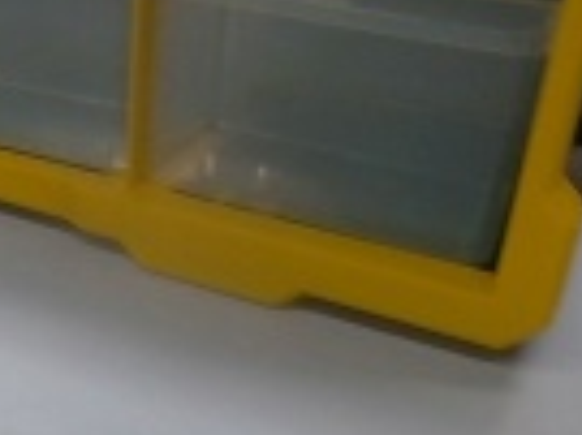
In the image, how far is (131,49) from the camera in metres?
0.296

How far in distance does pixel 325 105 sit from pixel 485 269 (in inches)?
2.59

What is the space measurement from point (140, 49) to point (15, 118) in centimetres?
6.2

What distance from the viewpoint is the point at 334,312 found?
11.91 inches

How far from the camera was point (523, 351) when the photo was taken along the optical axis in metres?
0.296

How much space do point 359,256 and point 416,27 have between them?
0.224 feet

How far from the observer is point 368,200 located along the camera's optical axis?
0.956 ft

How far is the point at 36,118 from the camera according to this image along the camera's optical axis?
1.057 feet

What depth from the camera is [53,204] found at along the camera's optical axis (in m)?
0.318

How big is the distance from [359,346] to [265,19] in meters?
0.100

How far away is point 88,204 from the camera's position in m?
0.311

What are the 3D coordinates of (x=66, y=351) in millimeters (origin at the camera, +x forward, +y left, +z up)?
(264, 65, -39)

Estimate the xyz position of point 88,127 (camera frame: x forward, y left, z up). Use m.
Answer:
(0.315, 0.069, 0.031)

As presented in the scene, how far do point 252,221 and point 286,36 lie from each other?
0.188 feet

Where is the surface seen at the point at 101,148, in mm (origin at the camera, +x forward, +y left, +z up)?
(316, 65, 24)

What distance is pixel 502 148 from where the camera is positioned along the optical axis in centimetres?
27.0

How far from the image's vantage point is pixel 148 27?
29.2 centimetres
